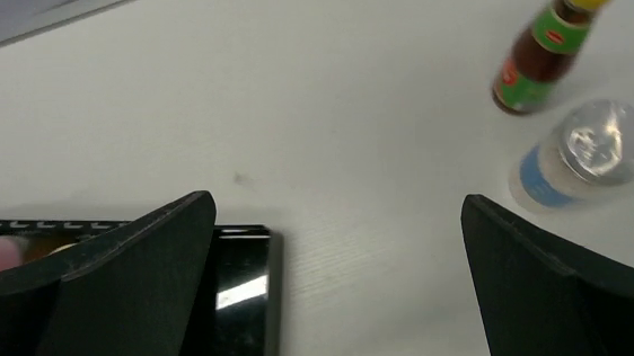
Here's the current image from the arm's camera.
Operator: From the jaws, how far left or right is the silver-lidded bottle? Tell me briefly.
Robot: Approximately 16.5 centimeters right.
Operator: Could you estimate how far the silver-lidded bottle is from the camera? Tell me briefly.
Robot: I'd say 28.4 centimeters.
